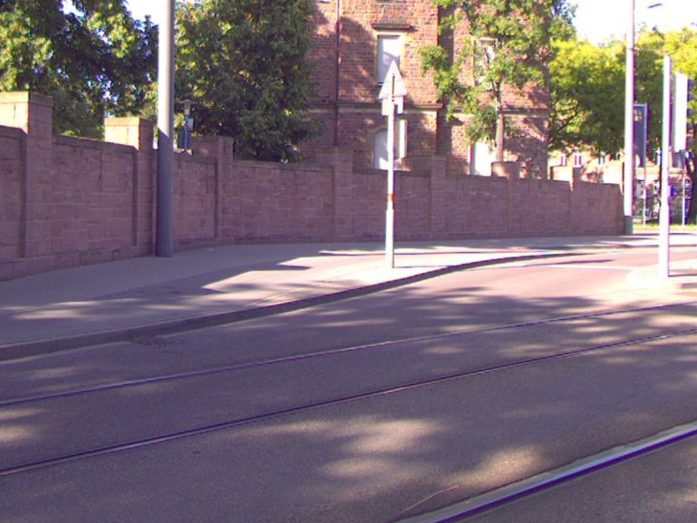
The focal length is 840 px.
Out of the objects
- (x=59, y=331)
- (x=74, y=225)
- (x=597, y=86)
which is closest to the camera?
(x=59, y=331)

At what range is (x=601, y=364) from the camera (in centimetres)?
835

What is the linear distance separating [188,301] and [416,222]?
1832 centimetres

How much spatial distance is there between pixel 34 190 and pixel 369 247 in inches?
397

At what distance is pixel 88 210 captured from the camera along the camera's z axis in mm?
14350

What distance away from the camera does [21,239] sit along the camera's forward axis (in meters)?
12.2

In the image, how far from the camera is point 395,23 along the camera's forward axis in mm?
44146

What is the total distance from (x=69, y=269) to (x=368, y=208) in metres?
14.6

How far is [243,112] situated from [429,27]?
73.6ft

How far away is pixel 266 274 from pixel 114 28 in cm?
1980

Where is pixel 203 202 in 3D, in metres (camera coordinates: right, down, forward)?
(-3.50, -1.34, 20.19)

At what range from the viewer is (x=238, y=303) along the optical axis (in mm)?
10830

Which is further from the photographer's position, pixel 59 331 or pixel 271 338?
pixel 271 338

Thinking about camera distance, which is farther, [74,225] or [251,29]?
[251,29]

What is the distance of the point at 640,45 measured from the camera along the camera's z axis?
60750 mm

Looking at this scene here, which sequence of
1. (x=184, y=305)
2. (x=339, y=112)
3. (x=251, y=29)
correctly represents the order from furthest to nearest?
(x=339, y=112) → (x=251, y=29) → (x=184, y=305)

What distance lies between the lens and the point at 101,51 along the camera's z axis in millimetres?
35771

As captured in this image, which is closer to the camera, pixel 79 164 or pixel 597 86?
pixel 79 164

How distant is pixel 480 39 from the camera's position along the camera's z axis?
38.4 meters

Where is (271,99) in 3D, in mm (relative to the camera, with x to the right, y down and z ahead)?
(-2317, -4679, 25333)

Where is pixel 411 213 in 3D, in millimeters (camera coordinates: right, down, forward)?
(1922, -1490, 28007)

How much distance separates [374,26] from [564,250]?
2301 cm

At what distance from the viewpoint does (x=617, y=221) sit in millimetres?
39896
